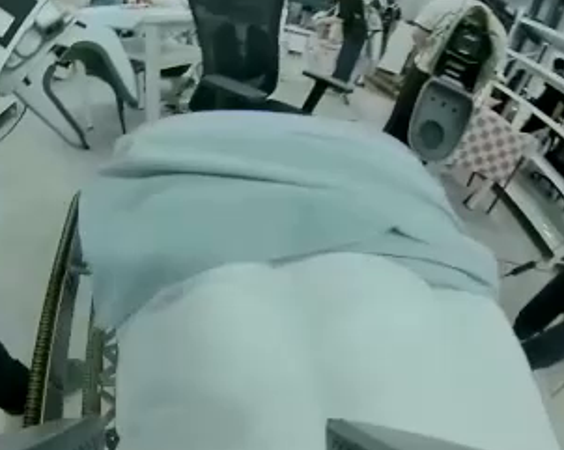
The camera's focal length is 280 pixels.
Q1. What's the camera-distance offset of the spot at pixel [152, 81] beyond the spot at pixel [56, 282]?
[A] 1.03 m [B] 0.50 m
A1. A

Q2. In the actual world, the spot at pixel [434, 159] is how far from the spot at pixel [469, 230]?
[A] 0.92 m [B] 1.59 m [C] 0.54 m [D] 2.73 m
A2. A

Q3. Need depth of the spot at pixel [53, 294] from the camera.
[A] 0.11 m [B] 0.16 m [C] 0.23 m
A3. C

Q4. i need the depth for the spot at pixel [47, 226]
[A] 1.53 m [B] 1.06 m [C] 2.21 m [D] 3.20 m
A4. B

